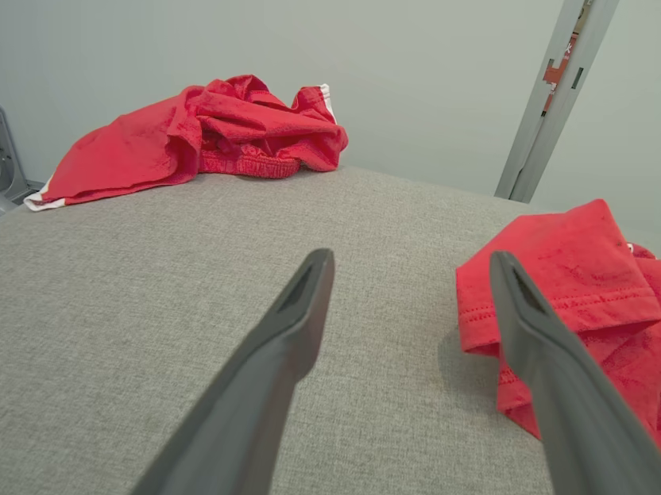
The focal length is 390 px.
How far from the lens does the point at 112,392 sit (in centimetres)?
20.4

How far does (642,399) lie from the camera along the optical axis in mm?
176

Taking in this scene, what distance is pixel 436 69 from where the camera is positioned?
2.020 ft

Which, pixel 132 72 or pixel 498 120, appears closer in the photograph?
pixel 498 120

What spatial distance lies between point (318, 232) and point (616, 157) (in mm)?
632

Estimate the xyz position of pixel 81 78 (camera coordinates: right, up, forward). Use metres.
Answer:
(-0.438, 0.301, 0.751)

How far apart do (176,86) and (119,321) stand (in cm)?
60.5

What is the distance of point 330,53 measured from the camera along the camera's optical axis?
63.9cm

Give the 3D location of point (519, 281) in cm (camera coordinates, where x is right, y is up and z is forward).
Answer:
(4.5, -0.8, 8.6)

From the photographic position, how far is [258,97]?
0.41 meters

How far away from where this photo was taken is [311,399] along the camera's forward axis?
0.20m

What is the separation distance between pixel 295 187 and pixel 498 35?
0.45m

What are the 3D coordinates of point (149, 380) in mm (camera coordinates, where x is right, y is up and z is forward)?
(-88, -66, 209)

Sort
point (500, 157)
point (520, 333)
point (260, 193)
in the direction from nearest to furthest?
point (520, 333)
point (260, 193)
point (500, 157)

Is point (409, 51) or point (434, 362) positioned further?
point (409, 51)

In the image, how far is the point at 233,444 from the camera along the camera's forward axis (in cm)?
6.3

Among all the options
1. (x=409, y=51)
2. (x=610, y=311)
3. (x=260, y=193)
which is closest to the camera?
(x=610, y=311)

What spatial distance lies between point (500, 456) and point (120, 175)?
1.182ft

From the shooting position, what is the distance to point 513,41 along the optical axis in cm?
56.8

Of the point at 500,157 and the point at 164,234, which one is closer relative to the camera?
the point at 164,234

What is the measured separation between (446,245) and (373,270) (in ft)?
0.26

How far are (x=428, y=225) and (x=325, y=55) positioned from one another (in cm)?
43.4

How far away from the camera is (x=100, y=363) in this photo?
0.22m
